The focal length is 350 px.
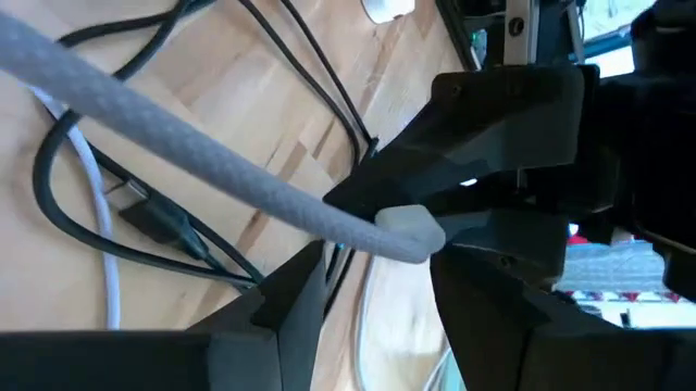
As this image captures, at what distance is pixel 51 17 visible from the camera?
136 millimetres

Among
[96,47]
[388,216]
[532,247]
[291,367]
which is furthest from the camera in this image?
[96,47]

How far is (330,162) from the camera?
0.856ft

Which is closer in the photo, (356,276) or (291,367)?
(291,367)

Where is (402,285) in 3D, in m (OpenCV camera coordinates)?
(0.049, 0.080, 0.319)

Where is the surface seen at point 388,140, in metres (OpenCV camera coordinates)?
(0.038, -0.053, 0.335)

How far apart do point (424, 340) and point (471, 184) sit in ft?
0.826

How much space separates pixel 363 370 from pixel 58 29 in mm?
259

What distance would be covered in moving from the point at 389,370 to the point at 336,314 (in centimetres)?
8.3

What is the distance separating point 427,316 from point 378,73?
0.797 feet

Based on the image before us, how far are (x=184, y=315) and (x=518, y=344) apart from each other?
146mm

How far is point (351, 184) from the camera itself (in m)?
0.107

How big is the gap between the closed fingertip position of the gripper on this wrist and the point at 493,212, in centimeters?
4.1

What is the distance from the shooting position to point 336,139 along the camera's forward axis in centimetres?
27.1

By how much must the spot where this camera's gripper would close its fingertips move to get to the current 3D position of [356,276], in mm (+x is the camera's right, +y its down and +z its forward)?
(-5, 42, 157)

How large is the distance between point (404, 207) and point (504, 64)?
2.72 inches

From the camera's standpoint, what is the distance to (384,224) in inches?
3.73

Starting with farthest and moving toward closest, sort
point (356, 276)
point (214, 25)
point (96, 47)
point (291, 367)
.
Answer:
1. point (356, 276)
2. point (214, 25)
3. point (96, 47)
4. point (291, 367)

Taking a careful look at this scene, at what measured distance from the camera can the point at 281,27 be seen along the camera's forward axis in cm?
24.0

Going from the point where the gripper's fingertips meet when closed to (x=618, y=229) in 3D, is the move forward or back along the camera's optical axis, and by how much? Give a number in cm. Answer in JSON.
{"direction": "forward", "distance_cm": 2.2}

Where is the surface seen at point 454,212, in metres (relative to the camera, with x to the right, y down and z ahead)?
(0.034, 0.005, 0.112)

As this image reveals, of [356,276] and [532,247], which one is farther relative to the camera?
[356,276]

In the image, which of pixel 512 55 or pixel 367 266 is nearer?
pixel 512 55

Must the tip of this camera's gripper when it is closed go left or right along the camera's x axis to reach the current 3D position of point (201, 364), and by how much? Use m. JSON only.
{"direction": "left", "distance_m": 0.025}

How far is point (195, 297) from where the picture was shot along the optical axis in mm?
165

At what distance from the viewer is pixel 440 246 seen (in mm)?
94

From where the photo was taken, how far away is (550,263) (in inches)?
4.87
